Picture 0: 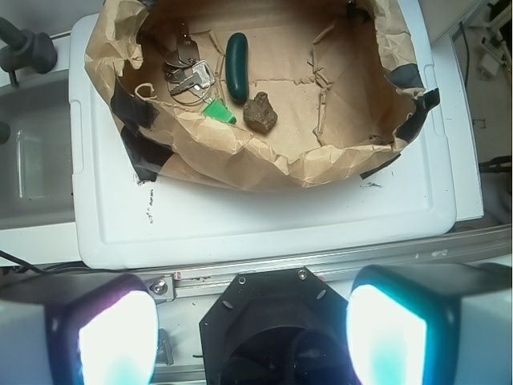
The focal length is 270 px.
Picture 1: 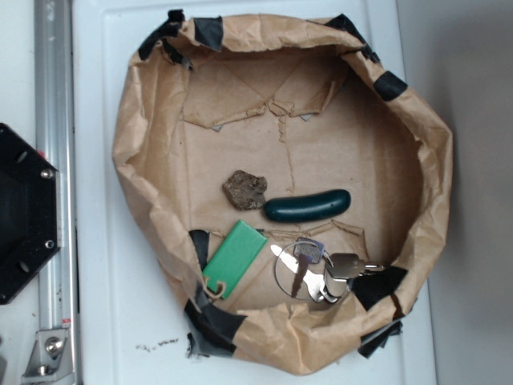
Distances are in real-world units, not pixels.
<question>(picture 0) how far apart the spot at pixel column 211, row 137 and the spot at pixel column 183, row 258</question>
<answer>Approximately 16.0 centimeters.</answer>
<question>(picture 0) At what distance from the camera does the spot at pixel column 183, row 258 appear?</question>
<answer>Approximately 28.8 centimeters.</answer>
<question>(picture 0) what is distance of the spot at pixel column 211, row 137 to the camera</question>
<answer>Approximately 17.7 centimeters.</answer>
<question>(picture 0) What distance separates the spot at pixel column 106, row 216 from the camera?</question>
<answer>Approximately 29.3 centimeters.</answer>
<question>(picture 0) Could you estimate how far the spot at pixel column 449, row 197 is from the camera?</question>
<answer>Approximately 28.3 centimeters.</answer>
